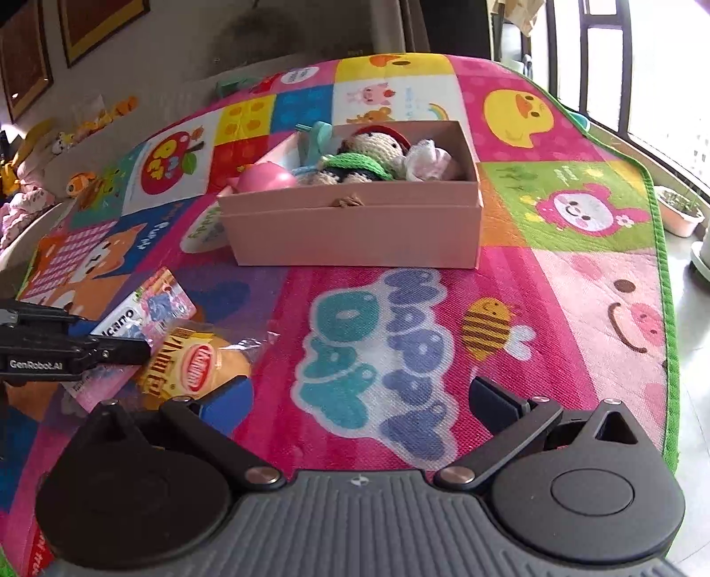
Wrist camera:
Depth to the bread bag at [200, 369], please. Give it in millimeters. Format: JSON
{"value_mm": 150}
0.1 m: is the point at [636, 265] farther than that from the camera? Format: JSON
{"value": true}
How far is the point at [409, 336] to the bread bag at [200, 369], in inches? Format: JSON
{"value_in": 4.8}
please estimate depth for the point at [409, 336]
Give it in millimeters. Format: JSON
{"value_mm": 198}
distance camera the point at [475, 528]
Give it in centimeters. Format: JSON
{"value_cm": 4.2}
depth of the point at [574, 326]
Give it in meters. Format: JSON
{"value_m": 0.184}
